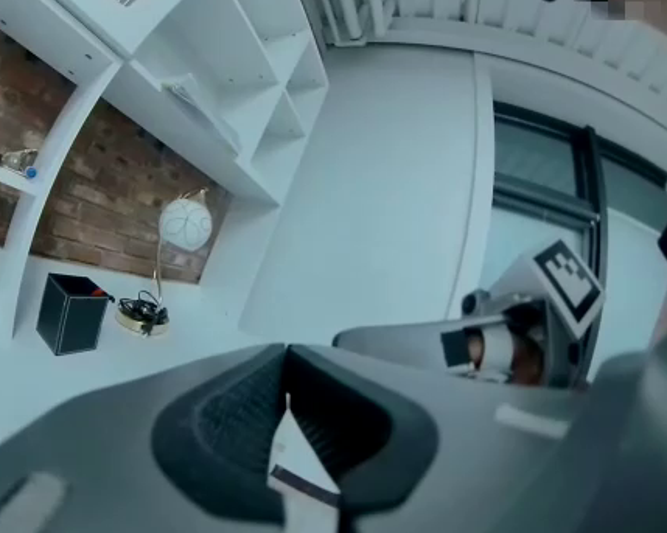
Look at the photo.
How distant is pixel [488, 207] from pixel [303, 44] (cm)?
roughly 105.8 centimeters
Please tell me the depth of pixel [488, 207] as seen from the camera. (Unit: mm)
roughly 1030 millimeters
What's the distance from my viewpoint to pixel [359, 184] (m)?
roughly 1.114 meters
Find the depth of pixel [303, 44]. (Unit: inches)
roughly 24.4 inches
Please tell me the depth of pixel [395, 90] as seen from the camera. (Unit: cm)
roughly 117.5 centimeters
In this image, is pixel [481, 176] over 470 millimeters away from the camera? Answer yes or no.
yes
